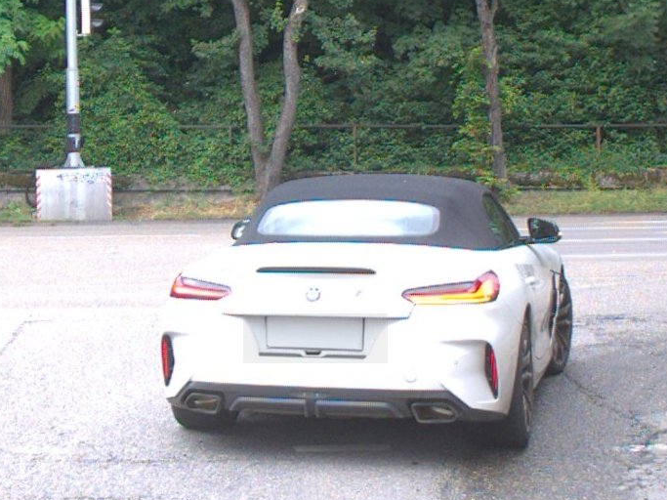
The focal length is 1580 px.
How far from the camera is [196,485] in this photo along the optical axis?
24.0 ft

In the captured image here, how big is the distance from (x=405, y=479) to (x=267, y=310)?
99 centimetres

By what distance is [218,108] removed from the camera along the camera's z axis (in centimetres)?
3232

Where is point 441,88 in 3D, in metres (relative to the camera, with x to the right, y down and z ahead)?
(2.19, -3.13, 32.26)

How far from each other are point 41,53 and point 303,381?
26082mm

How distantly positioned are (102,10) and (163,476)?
23270 millimetres

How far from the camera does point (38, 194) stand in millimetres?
30885

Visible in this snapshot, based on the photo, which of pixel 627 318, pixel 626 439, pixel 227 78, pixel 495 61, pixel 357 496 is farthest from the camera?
pixel 227 78

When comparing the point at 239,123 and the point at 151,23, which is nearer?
the point at 239,123

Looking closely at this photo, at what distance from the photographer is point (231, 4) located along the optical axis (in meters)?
34.1

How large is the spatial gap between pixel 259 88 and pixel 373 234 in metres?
24.1

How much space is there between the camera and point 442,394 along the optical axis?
24.0ft

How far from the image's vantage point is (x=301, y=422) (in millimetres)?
7491

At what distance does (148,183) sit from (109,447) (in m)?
23.3

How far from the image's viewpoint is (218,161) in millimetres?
31513

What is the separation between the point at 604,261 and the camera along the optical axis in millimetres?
19720

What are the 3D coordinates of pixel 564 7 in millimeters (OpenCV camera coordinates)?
(4747, -4767, 32844)

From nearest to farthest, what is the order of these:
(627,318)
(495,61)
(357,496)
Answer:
1. (357,496)
2. (627,318)
3. (495,61)

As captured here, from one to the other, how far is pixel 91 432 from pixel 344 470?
1548mm

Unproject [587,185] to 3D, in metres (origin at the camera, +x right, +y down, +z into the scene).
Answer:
(5.03, -1.25, 32.03)

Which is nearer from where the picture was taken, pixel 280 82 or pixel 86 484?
pixel 86 484

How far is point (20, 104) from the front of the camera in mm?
32490

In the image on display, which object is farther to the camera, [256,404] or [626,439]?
[626,439]
